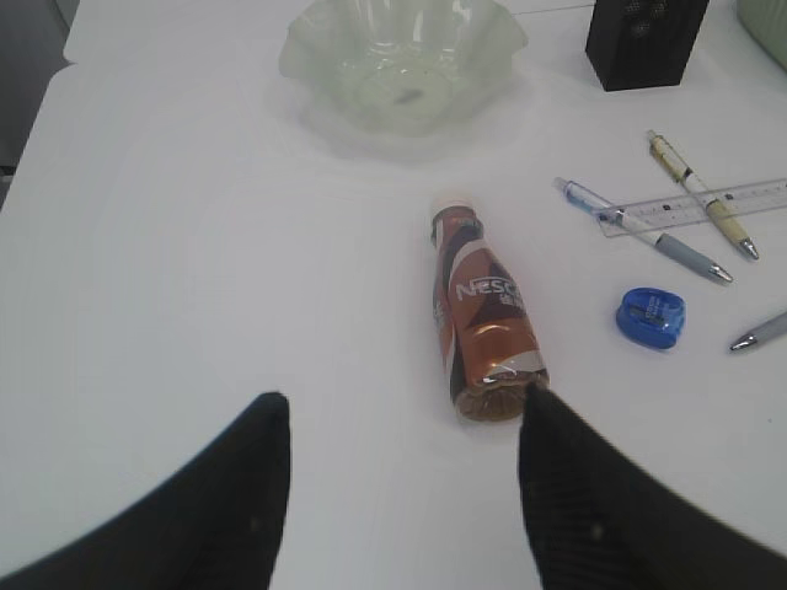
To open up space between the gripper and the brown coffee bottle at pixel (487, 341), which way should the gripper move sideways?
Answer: left
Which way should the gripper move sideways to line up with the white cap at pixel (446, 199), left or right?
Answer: right
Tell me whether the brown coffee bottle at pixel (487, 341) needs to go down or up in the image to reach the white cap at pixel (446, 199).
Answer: up
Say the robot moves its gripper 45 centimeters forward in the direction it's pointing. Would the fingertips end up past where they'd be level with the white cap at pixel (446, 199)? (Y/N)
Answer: Y
